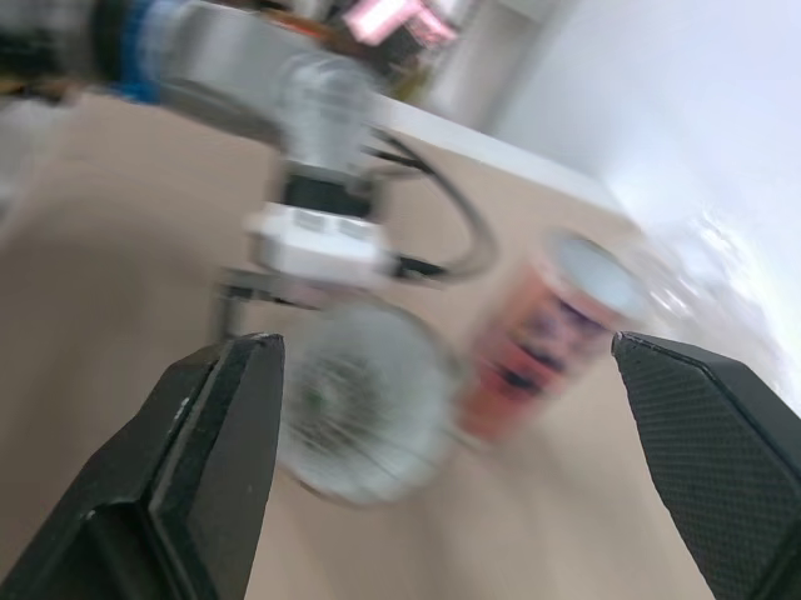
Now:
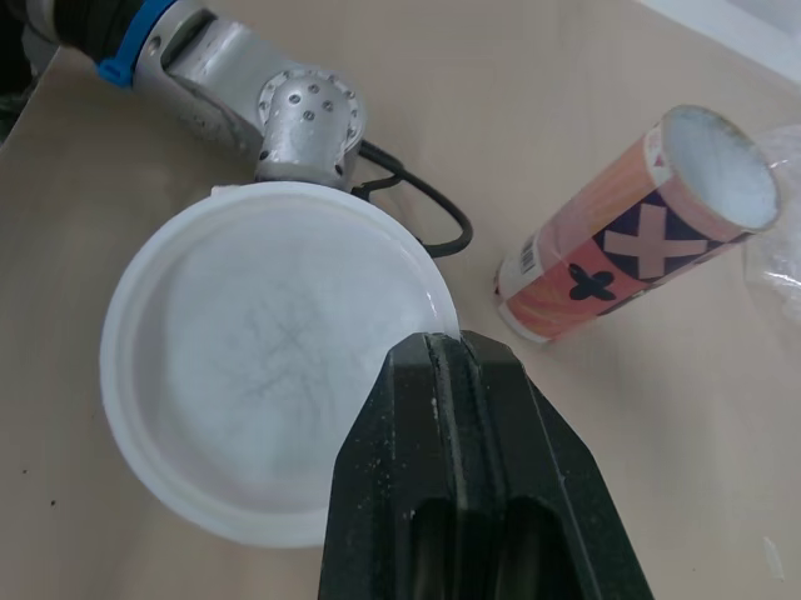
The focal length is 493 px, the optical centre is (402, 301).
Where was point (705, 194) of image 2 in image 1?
[584, 288]
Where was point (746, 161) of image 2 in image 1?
[603, 262]
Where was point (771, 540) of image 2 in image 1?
out of view
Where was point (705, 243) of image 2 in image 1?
[595, 325]
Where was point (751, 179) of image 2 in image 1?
[611, 274]
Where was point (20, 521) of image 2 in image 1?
out of view
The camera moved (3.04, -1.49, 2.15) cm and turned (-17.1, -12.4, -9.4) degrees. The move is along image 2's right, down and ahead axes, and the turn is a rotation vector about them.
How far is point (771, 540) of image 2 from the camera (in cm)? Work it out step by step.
Same point in image 1: out of view, so can't triangulate
Depth by eye ≈ 32.6 cm
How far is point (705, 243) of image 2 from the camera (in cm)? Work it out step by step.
Same point in image 1: (595, 325)
Lens distortion: small
Corrected for the turn = (595, 325) rotated by (17.1, 12.4, 9.4) degrees = (743, 215)
Parallax in x = 743 − 705 = 38 px
Pixels from centre = 743 − 402 = 341 px
Depth = (focal length × move right − pixels from centre × move ahead) / parallax = (493 × 3.04 − 341 × 2.15) / 38 = (1498.72 − 733.15) / 38 = 765.57 / 38 = 20.1 cm
